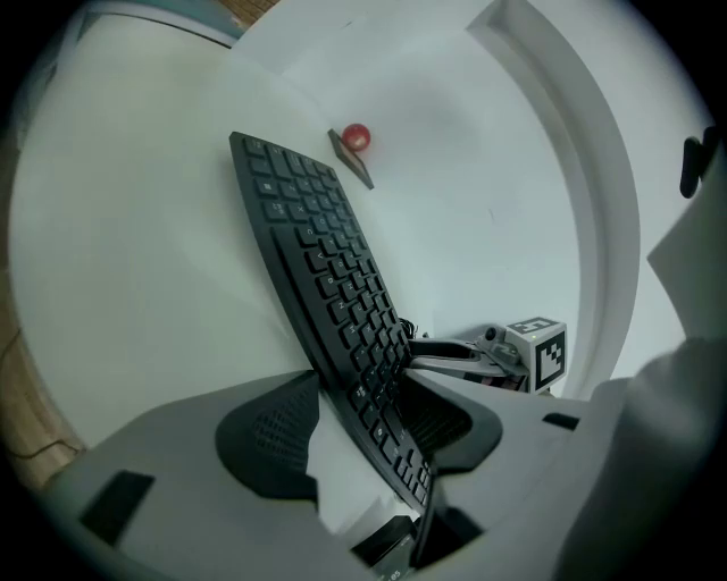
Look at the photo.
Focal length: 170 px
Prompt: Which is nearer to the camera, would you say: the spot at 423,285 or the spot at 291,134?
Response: The spot at 291,134

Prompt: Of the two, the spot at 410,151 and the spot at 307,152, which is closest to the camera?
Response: The spot at 307,152

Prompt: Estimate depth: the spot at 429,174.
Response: 426 millimetres

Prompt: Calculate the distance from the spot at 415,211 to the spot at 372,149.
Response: 237 millimetres

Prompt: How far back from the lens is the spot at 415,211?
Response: 485 millimetres

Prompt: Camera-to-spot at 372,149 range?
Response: 443 millimetres

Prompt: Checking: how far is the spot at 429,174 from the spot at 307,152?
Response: 368 millimetres

